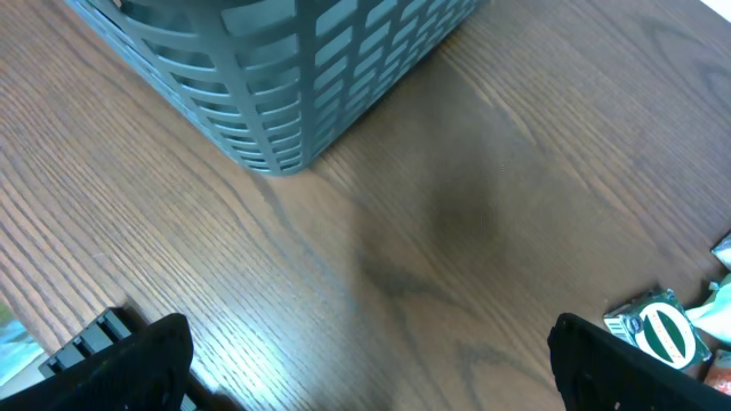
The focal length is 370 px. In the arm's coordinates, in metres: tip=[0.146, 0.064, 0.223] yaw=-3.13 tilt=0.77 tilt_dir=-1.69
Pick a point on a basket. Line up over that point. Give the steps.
Basket: pixel (270, 69)
Where the gripper would land: (329, 327)
Error right in the picture ≈ -0.039 m
Error up in the picture ≈ 0.113 m
Picture right, in the arm's axes = (cos(yaw), sin(yaw)) = (cos(-3.13), sin(-3.13)) = (-1.000, -0.012)
Picture up, in the arm's axes = (-sin(yaw), cos(yaw)) = (0.012, -1.000)
Move = error right * picture right + error up * picture up = -0.039 * (-1.000, -0.012) + 0.113 * (0.012, -1.000) = (0.040, -0.113) m
Target = tip + move = (0.146, 0.064) + (0.040, -0.113) = (0.186, -0.049) m
Distance to move = sqrt(0.040^2 + (-0.113)^2) = 0.120 m
Already lined up (within 0.02 m)? 0.120 >= 0.02, so no
